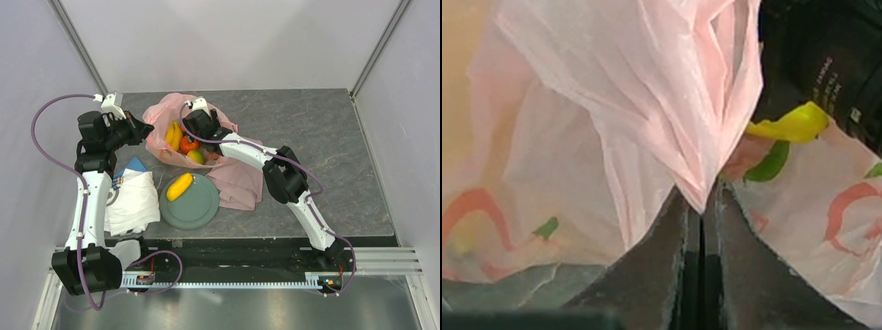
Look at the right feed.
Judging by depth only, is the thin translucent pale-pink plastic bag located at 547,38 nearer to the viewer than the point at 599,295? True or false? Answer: False.
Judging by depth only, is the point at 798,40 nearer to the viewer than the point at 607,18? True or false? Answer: False.
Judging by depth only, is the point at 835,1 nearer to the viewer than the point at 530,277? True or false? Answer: True.
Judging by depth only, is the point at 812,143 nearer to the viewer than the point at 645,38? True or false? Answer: False.
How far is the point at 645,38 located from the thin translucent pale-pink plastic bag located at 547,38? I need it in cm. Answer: 2.1 centimetres.
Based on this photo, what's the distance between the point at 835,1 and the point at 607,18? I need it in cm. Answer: 18.2 centimetres.
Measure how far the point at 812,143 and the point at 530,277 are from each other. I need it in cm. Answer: 18.3 centimetres.
